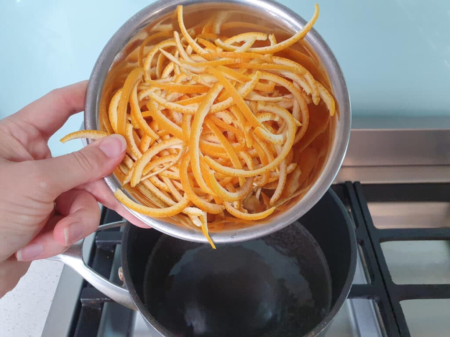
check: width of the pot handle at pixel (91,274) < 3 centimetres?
no

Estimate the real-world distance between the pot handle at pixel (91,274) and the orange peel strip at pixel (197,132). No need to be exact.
14 centimetres

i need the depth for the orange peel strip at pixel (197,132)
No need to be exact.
32 centimetres

